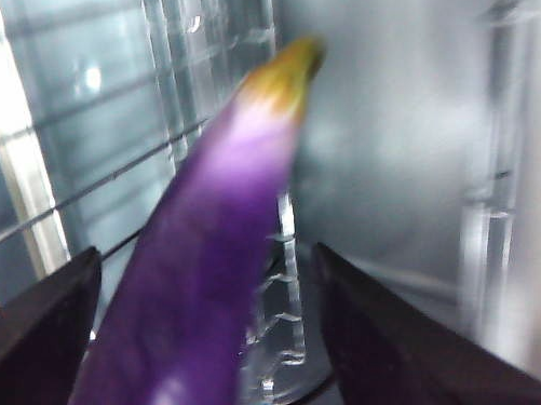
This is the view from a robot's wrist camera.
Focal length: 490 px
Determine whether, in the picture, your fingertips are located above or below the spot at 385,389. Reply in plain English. The fingertips appear above the spot at 385,389 in the picture.
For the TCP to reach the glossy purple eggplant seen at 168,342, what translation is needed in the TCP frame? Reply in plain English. The hand-frame displacement from the fingertips to the glossy purple eggplant seen at 168,342 is 1.0 cm left, 1.9 cm down and 0.7 cm back.
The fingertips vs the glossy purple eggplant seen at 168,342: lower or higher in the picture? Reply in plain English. The fingertips are higher in the picture.
